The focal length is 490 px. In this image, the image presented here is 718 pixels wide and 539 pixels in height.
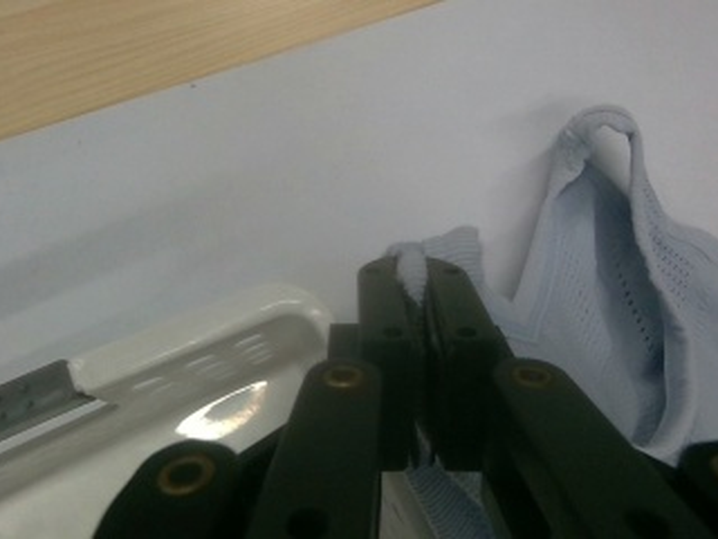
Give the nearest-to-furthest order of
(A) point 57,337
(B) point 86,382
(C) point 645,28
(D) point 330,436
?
(D) point 330,436 < (B) point 86,382 < (A) point 57,337 < (C) point 645,28

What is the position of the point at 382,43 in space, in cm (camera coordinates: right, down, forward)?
(1.2, -11.8, 25.4)

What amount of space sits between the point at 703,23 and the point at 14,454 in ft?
1.32

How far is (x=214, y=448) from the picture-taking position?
0.201 ft

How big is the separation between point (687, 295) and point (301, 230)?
6.89 inches

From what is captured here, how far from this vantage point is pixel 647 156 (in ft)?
0.86

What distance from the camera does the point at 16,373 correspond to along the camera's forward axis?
0.19m

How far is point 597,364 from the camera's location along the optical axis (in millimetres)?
208

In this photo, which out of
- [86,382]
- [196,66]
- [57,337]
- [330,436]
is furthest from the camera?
[196,66]

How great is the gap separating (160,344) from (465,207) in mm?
162

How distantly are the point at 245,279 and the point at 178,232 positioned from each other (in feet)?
0.12

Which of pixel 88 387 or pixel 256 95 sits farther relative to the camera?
pixel 256 95

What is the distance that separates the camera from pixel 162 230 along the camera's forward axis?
214mm

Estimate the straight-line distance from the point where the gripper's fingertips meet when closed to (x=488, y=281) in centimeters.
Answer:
12.9

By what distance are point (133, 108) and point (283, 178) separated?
3.04 inches

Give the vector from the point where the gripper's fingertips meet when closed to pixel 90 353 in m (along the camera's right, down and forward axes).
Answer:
(-0.078, 0.015, 0.009)

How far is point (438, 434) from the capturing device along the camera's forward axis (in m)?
0.08

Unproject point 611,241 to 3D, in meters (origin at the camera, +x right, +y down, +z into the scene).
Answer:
(0.116, -0.013, 0.224)

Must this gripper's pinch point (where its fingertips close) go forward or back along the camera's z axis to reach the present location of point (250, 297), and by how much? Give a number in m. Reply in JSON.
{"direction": "forward", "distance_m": 0.018}

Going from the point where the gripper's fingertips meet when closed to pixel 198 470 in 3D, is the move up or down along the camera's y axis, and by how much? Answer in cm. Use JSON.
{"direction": "down", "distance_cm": 1.8}

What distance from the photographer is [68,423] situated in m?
0.14

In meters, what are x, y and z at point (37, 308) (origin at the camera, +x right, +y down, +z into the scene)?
(-0.133, 0.016, 0.199)

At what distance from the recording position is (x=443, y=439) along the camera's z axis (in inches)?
3.23

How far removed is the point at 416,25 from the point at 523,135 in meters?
0.08

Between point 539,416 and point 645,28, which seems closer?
point 539,416

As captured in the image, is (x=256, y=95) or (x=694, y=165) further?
(x=694, y=165)

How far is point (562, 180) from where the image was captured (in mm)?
229
